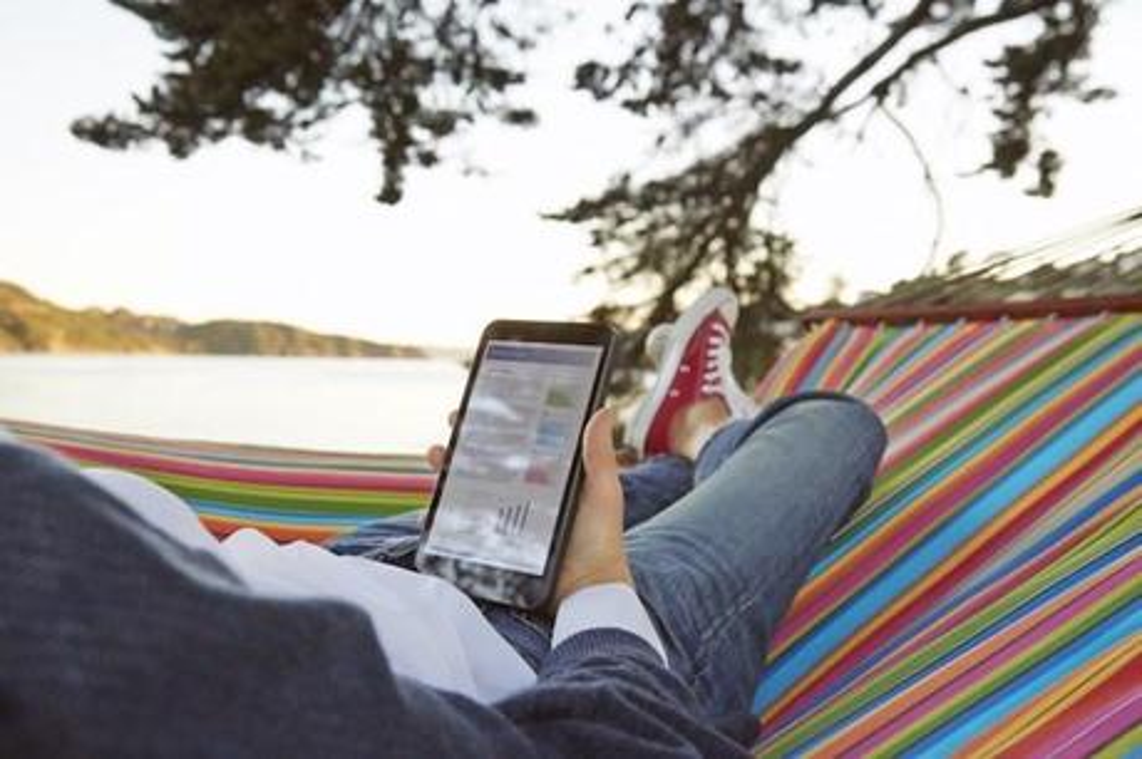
Operator: The red sneaker seen at (686,370) — depth, in m? Use a full sentence.
Robot: The range from the camera to the red sneaker seen at (686,370) is 2.4 metres.
Operator: Please report the distance between the lens and the jeans seen at (713,537). Give it in m. Use a full sentence.
Robot: The jeans seen at (713,537) have a depth from the camera of 1.6 metres.
Operator: Can you measure the point at (172,638) to the jeans seen at (713,537), in m? Use a full sentence.
Robot: The point at (172,638) and the jeans seen at (713,537) sit about 0.7 metres from each other.
Operator: What's the camera depth reading for the shirt sleeve seen at (606,613), in m? Use a full sentence.
Robot: The distance between the lens and the shirt sleeve seen at (606,613) is 1.3 metres.
Operator: how far away is the point at (172,638) from the camera in this shot
Give it in m. Use a full sentence.
Robot: The distance between the camera and the point at (172,638) comes out to 1.0 metres.
Operator: What distance separates the shirt sleeve seen at (606,613) from the red sneaker seen at (686,370), in m? Reply in plain English.
Robot: Straight-line distance, the shirt sleeve seen at (606,613) to the red sneaker seen at (686,370): 1.1 metres.
Operator: Is the point at (251,611) more distant from the camera than 0.6 metres? Write 1 for yes and 0 for no.
Robot: 1
